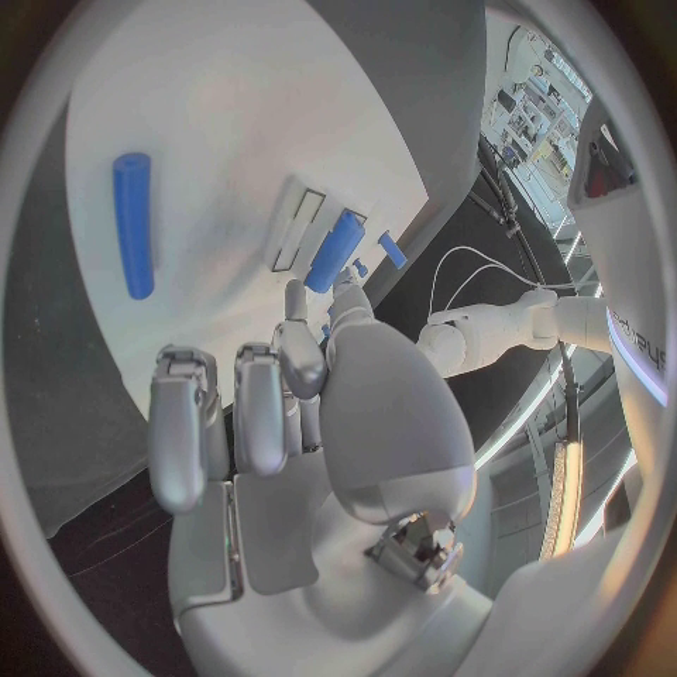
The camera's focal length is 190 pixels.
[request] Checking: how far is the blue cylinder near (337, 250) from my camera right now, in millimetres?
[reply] 142
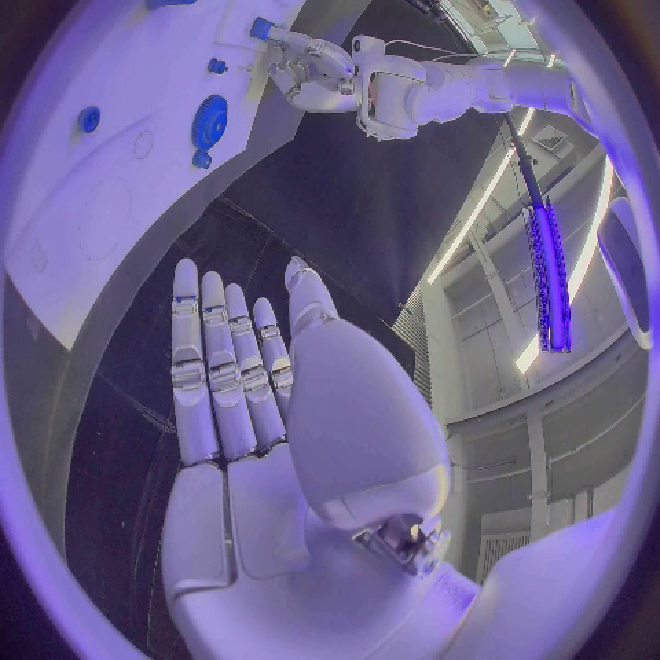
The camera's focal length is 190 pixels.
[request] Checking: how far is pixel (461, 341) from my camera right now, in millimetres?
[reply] 2411
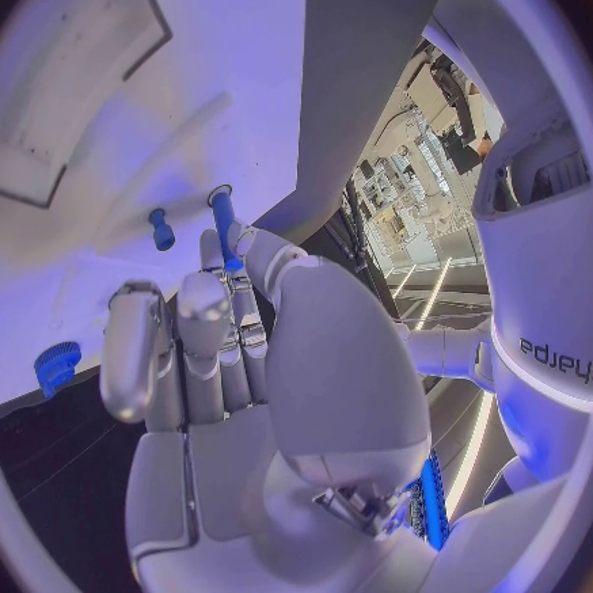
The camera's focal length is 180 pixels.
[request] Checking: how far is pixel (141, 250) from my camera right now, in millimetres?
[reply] 109
